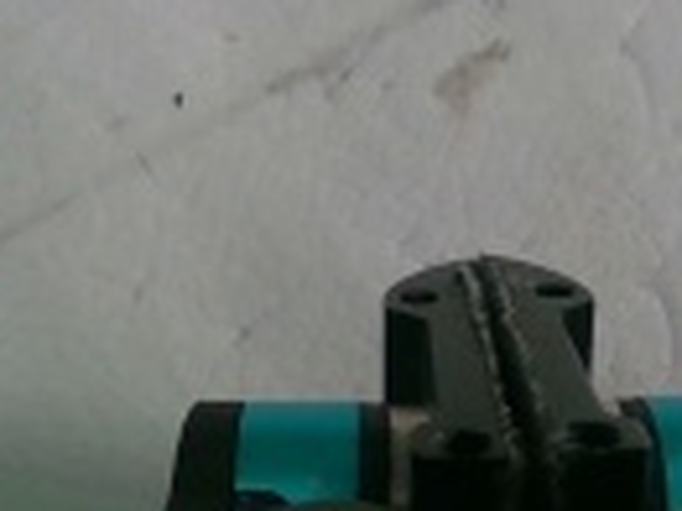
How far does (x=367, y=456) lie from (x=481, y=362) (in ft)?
0.042

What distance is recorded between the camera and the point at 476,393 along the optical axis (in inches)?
3.35

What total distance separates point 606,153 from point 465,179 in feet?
0.059

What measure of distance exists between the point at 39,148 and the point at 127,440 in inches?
1.41

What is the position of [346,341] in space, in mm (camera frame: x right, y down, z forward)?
(1, 11, 137)

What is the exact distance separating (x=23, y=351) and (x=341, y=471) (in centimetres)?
6.2

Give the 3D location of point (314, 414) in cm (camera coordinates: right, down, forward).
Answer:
(-0.2, 1.2, 8.7)

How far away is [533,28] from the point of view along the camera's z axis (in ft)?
0.459

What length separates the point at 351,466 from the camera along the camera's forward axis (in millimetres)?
84

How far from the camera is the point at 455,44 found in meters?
0.139

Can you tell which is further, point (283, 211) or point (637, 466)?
point (283, 211)

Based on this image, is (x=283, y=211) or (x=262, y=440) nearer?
(x=262, y=440)

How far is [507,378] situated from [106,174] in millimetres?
63

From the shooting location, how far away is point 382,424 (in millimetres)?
86

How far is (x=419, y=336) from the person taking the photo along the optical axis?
96mm

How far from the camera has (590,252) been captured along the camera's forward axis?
14.0 centimetres

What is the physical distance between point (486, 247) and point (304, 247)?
22 mm

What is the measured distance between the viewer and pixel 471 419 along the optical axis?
82 millimetres

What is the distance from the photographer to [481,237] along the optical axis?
13.8cm

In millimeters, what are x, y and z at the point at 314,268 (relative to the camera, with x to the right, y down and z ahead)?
(-3, 2, 137)

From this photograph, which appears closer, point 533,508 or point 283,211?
point 533,508
